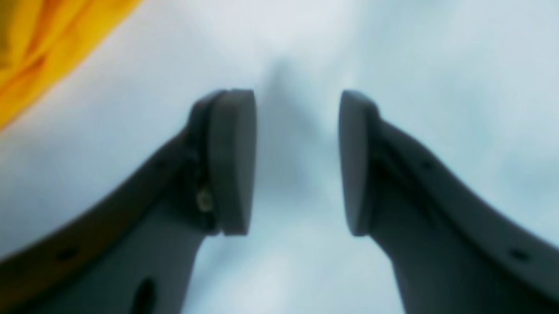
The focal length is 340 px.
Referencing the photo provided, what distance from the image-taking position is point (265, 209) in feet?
0.562

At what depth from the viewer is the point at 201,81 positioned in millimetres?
173

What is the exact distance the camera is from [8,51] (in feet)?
0.520

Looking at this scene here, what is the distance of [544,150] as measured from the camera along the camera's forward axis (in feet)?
0.499

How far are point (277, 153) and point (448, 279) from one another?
0.367 feet

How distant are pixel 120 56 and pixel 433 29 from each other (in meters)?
0.158

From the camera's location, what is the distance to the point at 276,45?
6.57 inches

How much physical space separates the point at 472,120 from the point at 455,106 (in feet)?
0.034

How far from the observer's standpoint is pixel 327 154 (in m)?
0.166

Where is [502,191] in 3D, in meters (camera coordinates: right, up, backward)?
(0.104, -0.016, -0.157)

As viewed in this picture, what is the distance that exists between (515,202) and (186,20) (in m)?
0.182

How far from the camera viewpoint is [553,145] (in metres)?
0.151

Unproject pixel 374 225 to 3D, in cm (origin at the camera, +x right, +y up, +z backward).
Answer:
(2.6, -1.8, -9.3)

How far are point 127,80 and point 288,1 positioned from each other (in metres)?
0.092

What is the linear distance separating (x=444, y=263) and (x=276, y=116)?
11.5 centimetres

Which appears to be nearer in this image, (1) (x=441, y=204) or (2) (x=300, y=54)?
(1) (x=441, y=204)

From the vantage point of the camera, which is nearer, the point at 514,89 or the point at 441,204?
the point at 441,204

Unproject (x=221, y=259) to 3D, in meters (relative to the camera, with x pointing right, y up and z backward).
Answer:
(-0.028, -0.050, -0.175)

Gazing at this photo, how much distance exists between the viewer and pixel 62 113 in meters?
0.185

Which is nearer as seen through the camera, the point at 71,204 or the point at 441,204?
the point at 441,204

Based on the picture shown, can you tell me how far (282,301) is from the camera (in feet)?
0.563
